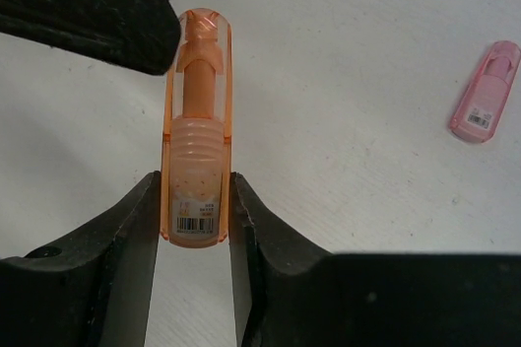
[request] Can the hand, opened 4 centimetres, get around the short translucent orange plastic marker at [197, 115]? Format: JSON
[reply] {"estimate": true}
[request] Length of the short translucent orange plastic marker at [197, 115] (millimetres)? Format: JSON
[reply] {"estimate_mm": 83}
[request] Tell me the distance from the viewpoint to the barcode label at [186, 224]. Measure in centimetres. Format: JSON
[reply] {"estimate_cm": 13.5}
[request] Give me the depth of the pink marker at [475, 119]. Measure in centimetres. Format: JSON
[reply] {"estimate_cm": 26.3}
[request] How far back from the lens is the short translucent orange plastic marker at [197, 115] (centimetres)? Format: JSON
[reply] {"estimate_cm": 13.4}
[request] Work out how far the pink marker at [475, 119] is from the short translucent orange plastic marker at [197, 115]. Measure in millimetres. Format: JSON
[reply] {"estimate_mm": 227}
